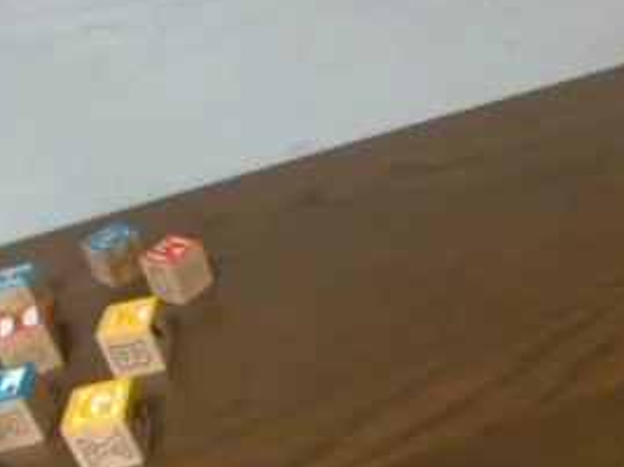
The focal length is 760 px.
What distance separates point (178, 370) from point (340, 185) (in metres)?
0.213

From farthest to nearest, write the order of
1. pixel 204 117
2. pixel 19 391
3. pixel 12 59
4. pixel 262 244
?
pixel 204 117, pixel 12 59, pixel 262 244, pixel 19 391

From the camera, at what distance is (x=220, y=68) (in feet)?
1.937

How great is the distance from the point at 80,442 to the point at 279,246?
20.3 cm

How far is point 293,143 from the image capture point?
2.058 feet

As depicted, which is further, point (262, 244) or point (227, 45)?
point (227, 45)

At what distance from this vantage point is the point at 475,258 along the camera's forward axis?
0.447 m

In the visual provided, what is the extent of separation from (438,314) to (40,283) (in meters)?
0.255

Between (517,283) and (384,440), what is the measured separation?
13.0 cm

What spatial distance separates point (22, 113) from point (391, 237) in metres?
0.295

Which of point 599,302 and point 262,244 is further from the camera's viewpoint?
point 262,244

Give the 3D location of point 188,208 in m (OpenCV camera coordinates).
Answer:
(-0.095, -0.019, 0.596)

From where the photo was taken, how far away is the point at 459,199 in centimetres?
51.2

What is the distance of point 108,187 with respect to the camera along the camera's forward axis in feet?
2.009

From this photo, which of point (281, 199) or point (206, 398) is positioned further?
point (281, 199)

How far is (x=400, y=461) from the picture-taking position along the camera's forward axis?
323mm

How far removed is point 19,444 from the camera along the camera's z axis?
38.8 centimetres

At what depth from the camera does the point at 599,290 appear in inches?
15.48

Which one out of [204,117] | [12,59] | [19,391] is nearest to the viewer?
[19,391]

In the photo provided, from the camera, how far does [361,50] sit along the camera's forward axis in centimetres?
60.5

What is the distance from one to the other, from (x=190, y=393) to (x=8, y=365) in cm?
11.3

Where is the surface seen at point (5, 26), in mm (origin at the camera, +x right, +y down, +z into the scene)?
(-215, -146, 548)

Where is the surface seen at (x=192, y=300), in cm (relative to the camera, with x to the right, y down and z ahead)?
(-7.3, 4.2, 47.6)
